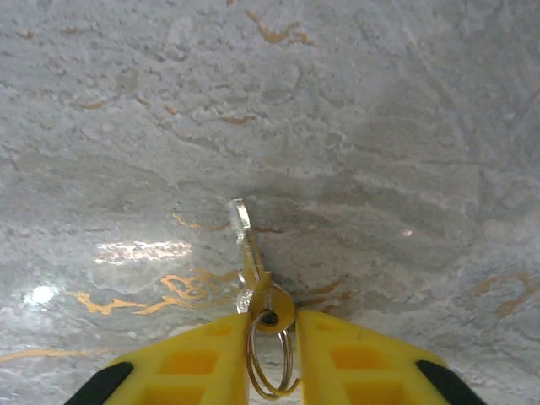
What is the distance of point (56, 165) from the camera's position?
8.4 centimetres

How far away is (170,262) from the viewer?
9.0 centimetres

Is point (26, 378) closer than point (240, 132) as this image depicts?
No

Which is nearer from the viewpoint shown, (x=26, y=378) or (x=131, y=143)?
(x=131, y=143)

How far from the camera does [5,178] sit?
86 mm

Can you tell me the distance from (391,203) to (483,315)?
4.3 centimetres

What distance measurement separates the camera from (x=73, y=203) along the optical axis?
0.087 m

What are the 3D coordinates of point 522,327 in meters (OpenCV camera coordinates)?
(0.071, 0.035, 0.092)

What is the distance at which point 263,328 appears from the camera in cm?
9.0

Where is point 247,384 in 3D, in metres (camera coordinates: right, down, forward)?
(-0.006, 0.044, 0.079)

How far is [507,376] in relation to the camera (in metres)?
0.096

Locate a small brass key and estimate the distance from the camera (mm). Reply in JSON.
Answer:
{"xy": [253, 261], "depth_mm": 87}

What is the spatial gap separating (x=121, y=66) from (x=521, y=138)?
0.096 metres

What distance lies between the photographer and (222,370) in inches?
2.44

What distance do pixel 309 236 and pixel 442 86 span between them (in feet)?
0.157

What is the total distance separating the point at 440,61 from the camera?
74 millimetres

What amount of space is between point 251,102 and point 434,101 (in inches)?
1.69

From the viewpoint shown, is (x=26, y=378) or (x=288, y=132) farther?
(x=26, y=378)

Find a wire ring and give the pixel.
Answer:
(272, 363)
